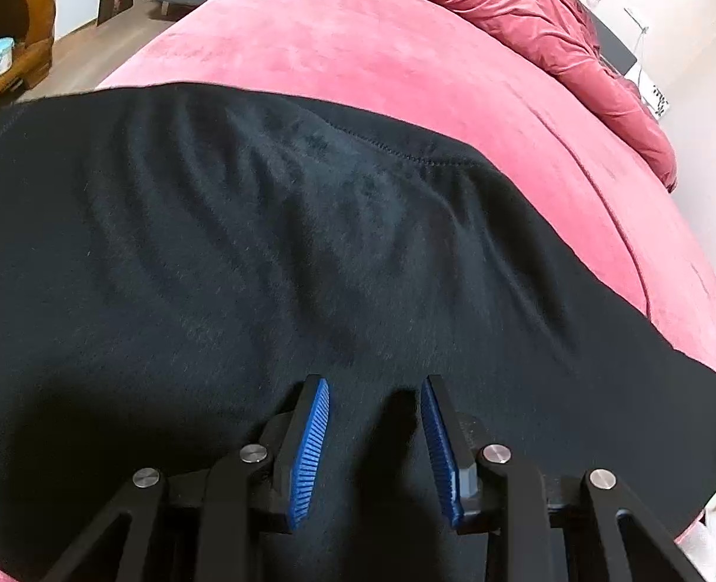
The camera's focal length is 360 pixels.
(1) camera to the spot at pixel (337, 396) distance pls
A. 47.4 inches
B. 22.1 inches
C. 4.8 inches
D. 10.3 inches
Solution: C
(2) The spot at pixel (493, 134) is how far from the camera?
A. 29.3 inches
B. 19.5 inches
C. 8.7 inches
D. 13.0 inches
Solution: D
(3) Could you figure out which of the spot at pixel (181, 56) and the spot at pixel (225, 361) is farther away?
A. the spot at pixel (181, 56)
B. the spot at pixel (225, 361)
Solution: A
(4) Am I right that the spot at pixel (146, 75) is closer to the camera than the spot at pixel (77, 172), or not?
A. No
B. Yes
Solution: A
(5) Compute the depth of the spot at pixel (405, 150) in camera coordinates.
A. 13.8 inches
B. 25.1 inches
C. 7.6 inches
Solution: C
